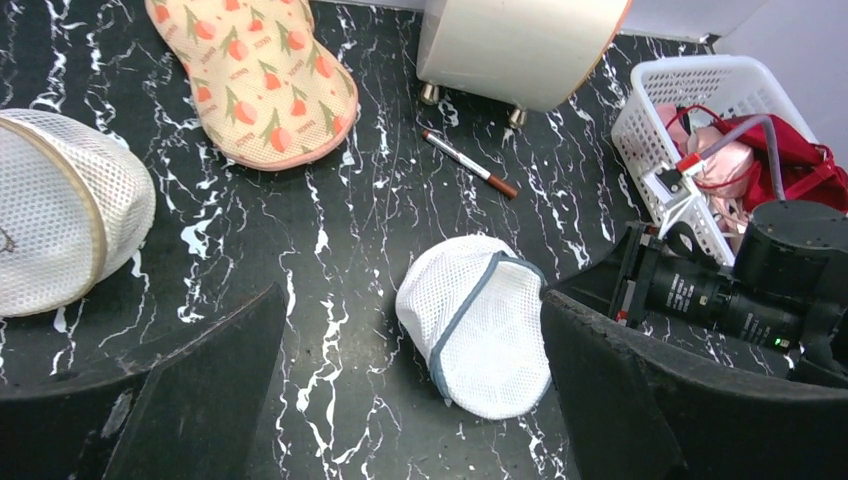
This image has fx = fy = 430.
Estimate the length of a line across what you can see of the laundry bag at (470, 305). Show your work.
True size ≈ 18.2 cm
Edges: (467, 236), (477, 414)
Size in pixels = √((477 - 467)² + (414 - 236)²) = 178 px
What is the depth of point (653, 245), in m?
0.365
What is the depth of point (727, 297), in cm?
34.3
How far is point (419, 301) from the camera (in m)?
0.386
